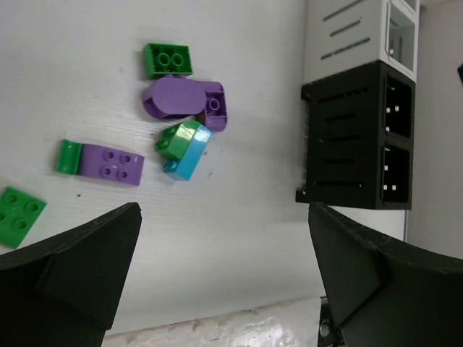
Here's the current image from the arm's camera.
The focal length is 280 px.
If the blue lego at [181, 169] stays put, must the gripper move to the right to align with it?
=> nope
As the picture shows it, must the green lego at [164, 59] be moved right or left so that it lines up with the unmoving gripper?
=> right
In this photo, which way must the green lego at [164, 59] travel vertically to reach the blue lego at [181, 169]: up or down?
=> down
